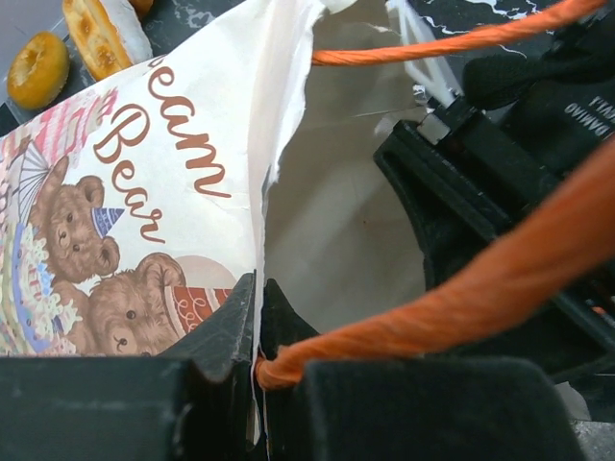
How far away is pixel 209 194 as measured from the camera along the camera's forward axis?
0.472 ft

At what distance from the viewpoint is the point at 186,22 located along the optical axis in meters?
0.455

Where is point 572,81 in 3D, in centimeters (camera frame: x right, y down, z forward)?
(8.3, -4.7, 13.9)

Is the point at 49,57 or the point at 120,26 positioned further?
the point at 49,57

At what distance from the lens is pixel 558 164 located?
0.140 metres

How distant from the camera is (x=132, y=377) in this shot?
31 millimetres

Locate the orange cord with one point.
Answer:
(461, 289)

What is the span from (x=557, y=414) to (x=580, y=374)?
0.434ft

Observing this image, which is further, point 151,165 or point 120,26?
point 120,26

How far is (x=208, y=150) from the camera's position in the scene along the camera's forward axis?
14.7 centimetres

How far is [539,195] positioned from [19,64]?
55.9cm

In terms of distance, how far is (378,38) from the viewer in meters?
0.168

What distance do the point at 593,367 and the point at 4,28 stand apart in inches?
25.74

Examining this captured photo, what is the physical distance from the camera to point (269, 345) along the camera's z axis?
3.42 inches

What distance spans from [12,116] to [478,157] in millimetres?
560

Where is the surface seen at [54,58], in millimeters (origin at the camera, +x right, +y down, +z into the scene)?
(-290, -198, 448)

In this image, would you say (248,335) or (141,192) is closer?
(248,335)

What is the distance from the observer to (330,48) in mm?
171
